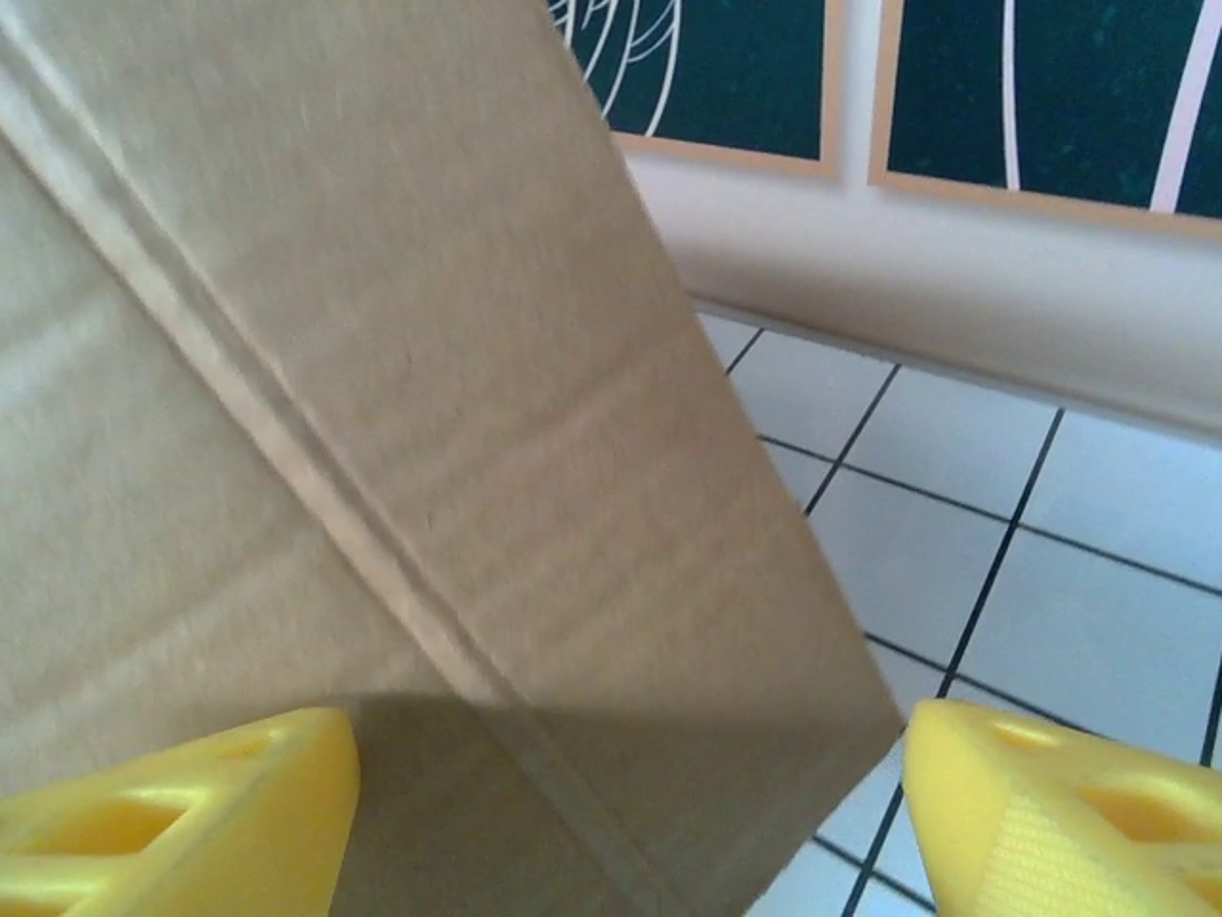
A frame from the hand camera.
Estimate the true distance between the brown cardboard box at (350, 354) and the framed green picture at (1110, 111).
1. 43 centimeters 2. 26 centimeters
1. 43 centimeters
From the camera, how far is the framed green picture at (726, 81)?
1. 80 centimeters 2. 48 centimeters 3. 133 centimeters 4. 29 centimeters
2. 48 centimeters
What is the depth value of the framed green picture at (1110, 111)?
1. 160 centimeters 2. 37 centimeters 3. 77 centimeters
2. 37 centimeters
